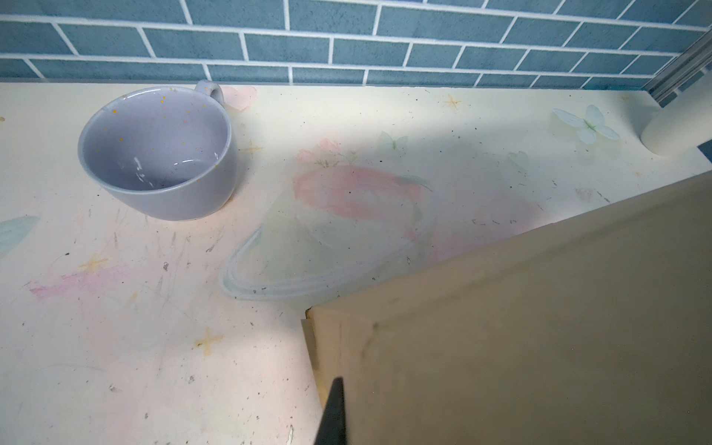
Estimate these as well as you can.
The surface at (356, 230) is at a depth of 0.293 metres.
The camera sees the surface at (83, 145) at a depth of 0.211 metres.
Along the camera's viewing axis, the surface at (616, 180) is 0.403 metres out.
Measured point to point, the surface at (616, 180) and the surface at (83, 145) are 0.685 metres apart.
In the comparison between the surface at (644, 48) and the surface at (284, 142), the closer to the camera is the surface at (284, 142).
